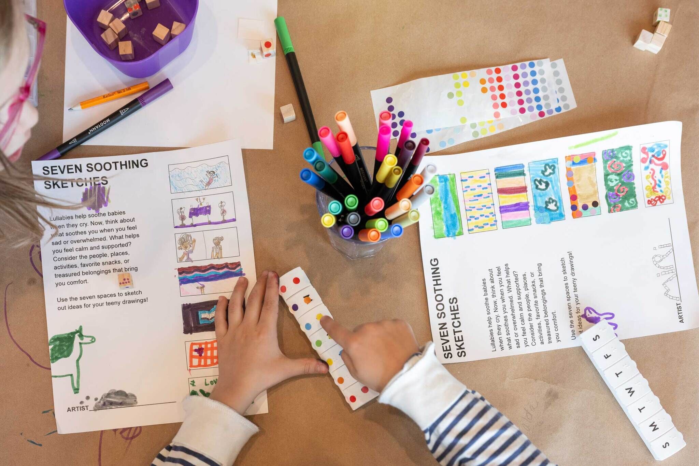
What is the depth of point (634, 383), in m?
0.603
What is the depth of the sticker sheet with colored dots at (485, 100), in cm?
64.3
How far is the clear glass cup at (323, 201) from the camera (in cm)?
58.2
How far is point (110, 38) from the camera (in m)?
0.613
